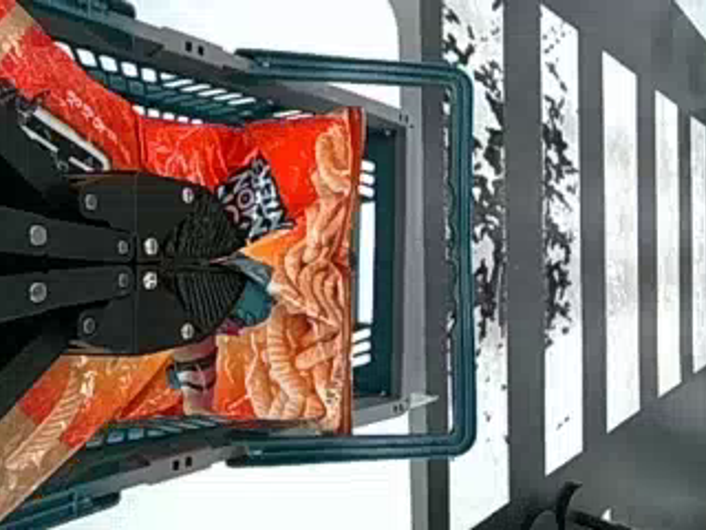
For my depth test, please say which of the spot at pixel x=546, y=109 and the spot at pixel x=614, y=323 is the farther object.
spot at pixel x=614, y=323

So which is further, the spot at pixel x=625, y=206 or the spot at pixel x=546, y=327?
spot at pixel x=625, y=206

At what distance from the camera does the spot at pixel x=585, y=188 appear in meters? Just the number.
2.50

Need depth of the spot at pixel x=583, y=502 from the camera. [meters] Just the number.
2.48

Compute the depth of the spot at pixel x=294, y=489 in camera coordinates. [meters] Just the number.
0.44

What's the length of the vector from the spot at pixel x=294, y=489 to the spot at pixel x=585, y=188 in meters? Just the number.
2.52

